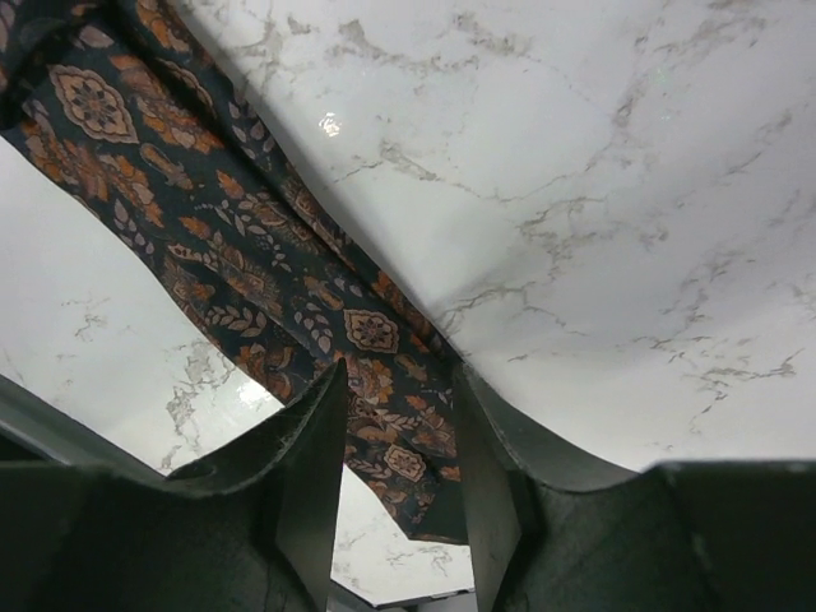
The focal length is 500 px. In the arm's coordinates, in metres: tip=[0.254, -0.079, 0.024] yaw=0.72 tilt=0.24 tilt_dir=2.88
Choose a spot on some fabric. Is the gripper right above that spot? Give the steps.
Fabric: pixel (117, 105)
Spot straight below the gripper: (403, 356)
Offset right in the image ≈ -0.067 m
Offset up in the image ≈ 0.074 m
Image right, in the arm's axes = (cos(yaw), sin(yaw)) = (cos(0.72), sin(0.72)) = (0.752, 0.659)
Image up, in the arm's axes = (-sin(yaw), cos(yaw)) = (-0.659, 0.752)
Move = offset right × image right + offset up × image up = -0.067 × (0.752, 0.659) + 0.074 × (-0.659, 0.752) = (-0.099, 0.011) m
New position = tip + move = (0.254, -0.079) + (-0.099, 0.011) = (0.155, -0.068) m
Length of the move = √((-0.099)² + 0.011²) = 0.100 m
Lined up (within 0.02 m)? 0.100 ≥ 0.02, so no
